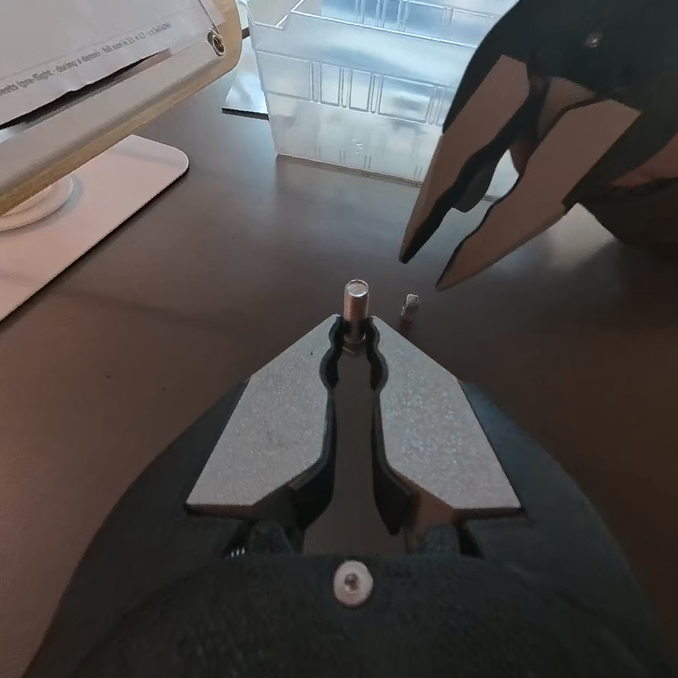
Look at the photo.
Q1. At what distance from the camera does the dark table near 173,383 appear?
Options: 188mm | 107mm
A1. 188mm

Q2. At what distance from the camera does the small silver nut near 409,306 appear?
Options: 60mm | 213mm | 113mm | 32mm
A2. 213mm

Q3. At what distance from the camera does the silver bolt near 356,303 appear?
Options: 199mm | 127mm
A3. 127mm

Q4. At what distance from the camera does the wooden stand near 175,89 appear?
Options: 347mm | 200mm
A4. 200mm

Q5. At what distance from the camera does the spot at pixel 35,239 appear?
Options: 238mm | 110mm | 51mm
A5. 238mm

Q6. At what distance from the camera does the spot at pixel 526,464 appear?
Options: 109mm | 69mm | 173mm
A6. 69mm

